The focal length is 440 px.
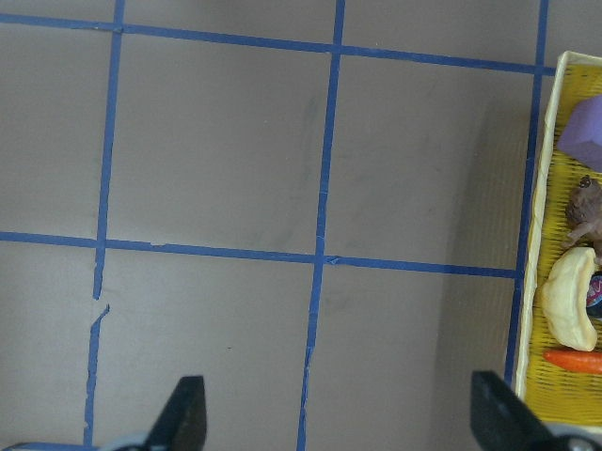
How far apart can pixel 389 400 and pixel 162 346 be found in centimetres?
26.8

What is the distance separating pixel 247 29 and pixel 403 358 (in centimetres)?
41.0

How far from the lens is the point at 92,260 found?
484 mm

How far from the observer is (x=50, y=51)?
471 mm

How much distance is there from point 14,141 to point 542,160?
55.8 centimetres

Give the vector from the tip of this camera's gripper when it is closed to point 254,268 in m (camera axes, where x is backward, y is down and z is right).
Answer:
(-0.331, -0.011, -0.066)

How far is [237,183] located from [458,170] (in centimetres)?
25.1

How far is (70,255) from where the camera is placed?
0.48m

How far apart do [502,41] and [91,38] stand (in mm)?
456

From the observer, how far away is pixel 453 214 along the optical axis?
19.65 inches

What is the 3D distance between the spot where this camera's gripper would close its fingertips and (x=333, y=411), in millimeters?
377

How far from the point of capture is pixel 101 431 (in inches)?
19.40

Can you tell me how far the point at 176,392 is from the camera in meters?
0.13

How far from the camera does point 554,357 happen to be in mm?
486

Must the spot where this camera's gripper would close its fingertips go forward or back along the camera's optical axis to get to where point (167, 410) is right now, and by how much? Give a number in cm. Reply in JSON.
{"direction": "back", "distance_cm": 3.9}

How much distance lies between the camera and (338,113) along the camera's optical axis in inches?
19.20

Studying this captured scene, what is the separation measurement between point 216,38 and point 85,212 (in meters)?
0.24

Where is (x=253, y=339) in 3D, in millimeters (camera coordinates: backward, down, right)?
(-496, 128, -55)

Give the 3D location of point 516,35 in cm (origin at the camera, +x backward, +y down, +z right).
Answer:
(-49.3, -21.8, 24.3)

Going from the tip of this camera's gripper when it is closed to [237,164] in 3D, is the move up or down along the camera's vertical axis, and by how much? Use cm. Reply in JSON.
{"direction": "up", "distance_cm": 12.7}

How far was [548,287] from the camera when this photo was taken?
1.530ft

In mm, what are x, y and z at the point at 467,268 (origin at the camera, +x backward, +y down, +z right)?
(-503, 48, 191)
